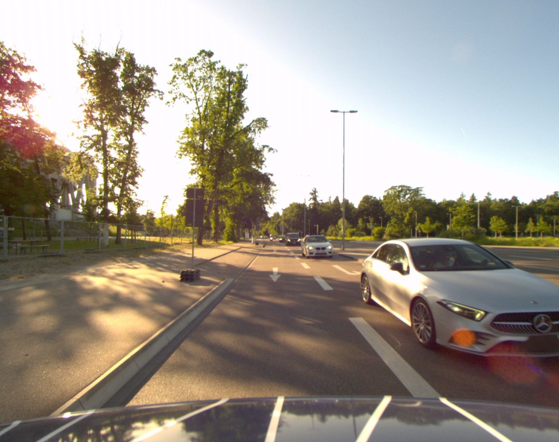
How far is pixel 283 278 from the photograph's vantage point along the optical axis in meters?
12.2

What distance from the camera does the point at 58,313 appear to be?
616cm

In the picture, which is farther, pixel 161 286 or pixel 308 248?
pixel 308 248

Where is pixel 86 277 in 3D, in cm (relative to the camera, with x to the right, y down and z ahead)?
(-664, 199, 1090)

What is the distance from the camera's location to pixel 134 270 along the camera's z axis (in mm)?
13183

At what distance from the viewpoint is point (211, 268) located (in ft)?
51.9

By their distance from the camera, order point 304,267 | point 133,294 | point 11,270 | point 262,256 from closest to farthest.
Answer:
point 133,294, point 11,270, point 304,267, point 262,256

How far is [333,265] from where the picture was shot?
16508 mm

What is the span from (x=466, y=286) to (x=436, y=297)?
1.88 ft

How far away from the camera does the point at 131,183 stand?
33.7 meters

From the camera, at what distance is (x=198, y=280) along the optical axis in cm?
1015

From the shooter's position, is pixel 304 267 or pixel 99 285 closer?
pixel 99 285

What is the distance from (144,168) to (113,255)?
1519 cm

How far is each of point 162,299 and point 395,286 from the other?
5.39 meters

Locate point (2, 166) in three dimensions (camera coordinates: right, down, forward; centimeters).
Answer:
(-2472, -478, 2881)

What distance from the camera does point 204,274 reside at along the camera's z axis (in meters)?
13.2

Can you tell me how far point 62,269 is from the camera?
12409 millimetres

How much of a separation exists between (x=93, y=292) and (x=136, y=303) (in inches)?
84.1

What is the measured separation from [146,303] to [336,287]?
215 inches

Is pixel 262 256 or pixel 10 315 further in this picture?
pixel 262 256

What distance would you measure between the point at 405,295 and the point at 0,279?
39.4 feet

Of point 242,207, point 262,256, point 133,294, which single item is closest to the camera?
point 133,294

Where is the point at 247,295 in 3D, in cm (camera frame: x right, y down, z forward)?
(-89, 217, 905)
